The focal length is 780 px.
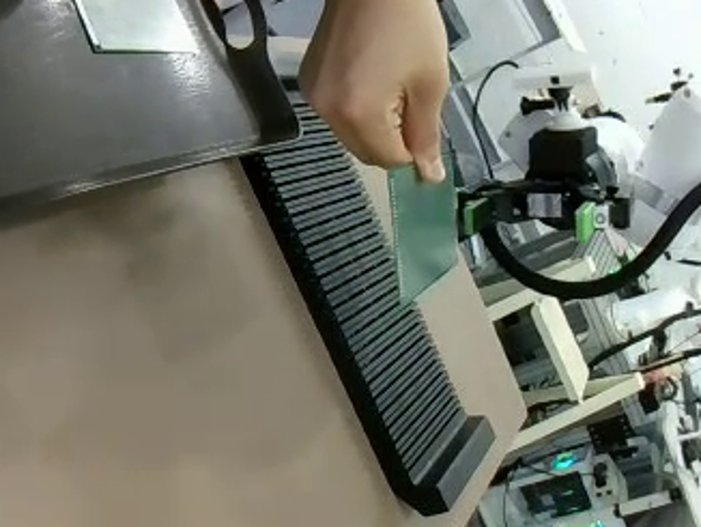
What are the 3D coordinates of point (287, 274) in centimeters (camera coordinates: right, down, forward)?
(-5.9, 1.0, 72.1)

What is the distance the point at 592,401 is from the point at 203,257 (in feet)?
6.00

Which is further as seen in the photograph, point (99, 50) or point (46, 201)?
point (99, 50)

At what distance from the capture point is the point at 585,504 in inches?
108.71

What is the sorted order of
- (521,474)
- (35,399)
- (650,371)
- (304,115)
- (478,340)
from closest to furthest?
(35,399) → (304,115) → (478,340) → (650,371) → (521,474)

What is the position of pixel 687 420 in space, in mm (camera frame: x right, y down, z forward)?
(1236, 549, 2630)

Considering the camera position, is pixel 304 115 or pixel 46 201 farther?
pixel 304 115

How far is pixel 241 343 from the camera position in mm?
629

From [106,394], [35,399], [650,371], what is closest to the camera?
[35,399]

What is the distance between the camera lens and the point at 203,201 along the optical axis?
2.148 feet

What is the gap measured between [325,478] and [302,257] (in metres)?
0.21

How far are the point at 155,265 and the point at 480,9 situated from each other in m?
3.35

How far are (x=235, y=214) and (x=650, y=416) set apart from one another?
220.6cm

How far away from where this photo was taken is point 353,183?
0.86 meters

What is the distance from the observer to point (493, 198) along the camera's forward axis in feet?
2.26

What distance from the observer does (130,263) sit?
0.55 meters

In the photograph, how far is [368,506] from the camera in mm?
686

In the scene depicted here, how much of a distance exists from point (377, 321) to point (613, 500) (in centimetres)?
230.1

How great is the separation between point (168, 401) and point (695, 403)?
8.776 ft

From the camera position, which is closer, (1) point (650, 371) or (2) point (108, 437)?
(2) point (108, 437)

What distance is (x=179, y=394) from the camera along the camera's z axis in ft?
1.78

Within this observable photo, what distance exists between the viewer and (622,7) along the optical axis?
3.21m

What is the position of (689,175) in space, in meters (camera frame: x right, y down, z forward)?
(0.344, -0.095, 0.743)
